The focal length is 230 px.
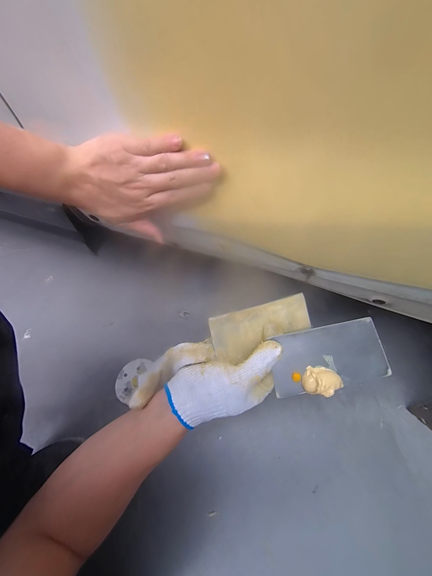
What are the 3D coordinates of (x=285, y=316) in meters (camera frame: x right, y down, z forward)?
(0.090, 0.037, 0.295)

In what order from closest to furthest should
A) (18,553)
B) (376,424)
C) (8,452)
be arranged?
(18,553) < (8,452) < (376,424)

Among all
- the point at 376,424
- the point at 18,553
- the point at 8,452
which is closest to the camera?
the point at 18,553

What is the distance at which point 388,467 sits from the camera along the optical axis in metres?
0.541

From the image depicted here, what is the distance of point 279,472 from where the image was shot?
1.657 ft

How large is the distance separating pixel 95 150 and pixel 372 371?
0.405m

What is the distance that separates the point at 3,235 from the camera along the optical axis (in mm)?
947

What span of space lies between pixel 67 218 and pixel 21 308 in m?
0.605

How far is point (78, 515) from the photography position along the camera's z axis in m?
0.245

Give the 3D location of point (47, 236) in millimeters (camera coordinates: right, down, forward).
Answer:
(-674, -207, 908)

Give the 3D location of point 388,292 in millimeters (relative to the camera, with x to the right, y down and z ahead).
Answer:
(248, 6, 326)

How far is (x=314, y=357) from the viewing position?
272 millimetres

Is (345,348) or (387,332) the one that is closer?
(345,348)

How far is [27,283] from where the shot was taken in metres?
0.863

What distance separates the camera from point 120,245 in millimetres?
922

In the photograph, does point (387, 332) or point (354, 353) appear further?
point (387, 332)

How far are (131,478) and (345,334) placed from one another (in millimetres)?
294

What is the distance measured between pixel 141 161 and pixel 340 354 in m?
0.319

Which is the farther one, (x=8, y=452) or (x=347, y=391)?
(x=347, y=391)

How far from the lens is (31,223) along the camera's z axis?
484 millimetres

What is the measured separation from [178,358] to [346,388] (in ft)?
1.769

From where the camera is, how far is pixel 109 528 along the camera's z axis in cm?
26.0

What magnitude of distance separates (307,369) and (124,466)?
0.771 feet
